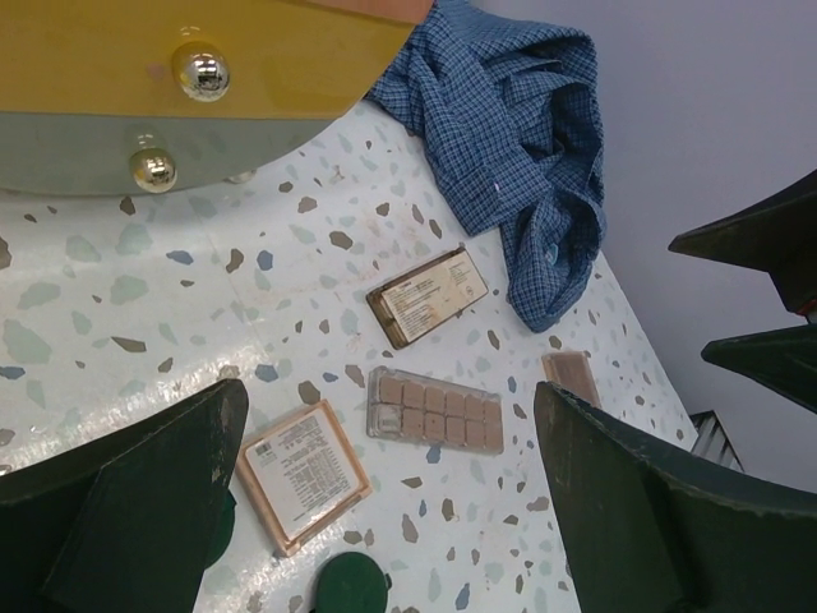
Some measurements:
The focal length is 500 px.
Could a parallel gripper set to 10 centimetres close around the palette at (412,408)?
yes

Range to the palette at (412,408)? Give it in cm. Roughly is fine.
It's roughly 37 centimetres from the lens.

